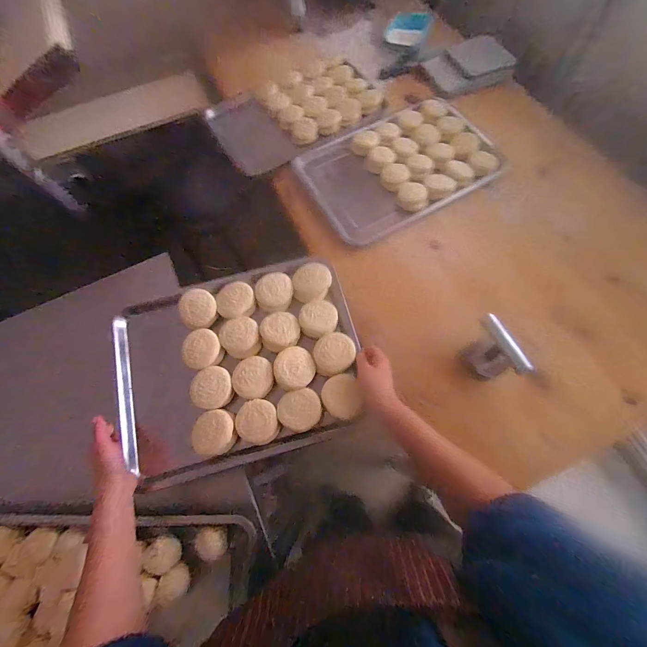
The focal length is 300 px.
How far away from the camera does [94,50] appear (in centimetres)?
97.4

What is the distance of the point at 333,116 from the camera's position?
848mm

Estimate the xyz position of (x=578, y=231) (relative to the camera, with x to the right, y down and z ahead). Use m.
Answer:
(0.574, -0.207, 0.681)

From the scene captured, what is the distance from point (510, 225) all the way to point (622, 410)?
44.1 cm

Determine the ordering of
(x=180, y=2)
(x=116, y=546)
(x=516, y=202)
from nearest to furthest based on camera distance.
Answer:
(x=116, y=546) < (x=516, y=202) < (x=180, y=2)

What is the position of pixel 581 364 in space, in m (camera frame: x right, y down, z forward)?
(0.503, 0.081, 0.590)

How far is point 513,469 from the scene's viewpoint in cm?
51.6

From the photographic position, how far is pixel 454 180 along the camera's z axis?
2.408 feet

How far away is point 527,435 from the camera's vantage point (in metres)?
0.528

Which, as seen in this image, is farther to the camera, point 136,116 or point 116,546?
point 136,116

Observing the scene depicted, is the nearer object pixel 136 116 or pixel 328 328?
pixel 328 328

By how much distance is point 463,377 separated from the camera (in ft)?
1.945

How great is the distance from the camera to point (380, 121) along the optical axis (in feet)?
2.763

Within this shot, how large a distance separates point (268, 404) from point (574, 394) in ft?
1.914

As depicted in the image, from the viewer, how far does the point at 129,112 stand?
1.146m

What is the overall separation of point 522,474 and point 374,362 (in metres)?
0.322

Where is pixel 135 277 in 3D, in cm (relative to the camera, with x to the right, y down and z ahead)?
(-46.5, -11.3, 74.9)

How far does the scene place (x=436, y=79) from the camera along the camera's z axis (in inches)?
35.68

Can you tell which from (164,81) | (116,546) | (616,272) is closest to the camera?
(116,546)

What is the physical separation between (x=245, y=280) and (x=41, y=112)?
3.276ft

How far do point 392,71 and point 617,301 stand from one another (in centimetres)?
88.3

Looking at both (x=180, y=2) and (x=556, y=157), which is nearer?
(x=556, y=157)

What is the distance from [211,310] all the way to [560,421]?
707mm
